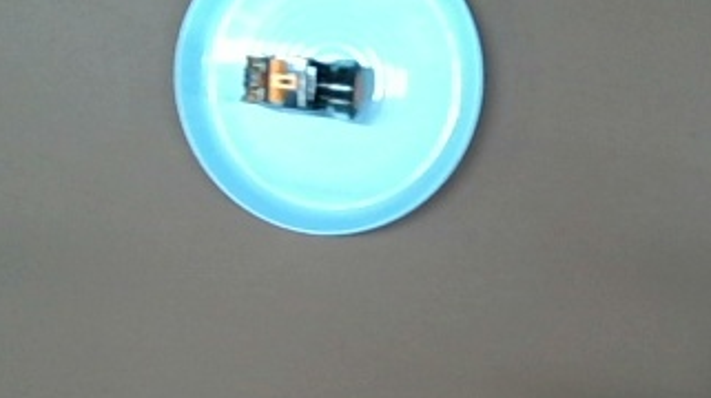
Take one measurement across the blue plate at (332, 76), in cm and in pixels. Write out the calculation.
Physical size ≈ 18.6 cm
Opposite edges: (173, 76), (481, 76)
Size in the image = 481 - 173 = 308 px
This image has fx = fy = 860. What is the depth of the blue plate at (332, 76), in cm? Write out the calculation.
Distance from the camera = focal length × physical size / size in the image = 860 × 18.6 / 308 = 51.9 cm
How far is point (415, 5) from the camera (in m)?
0.51
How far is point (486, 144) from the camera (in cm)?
52.4
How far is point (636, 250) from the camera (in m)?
0.52
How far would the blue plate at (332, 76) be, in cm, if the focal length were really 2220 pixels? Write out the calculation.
Distance from the camera = focal length × physical size / size in the image = 2220 × 18.6 / 308 = 134.1 cm
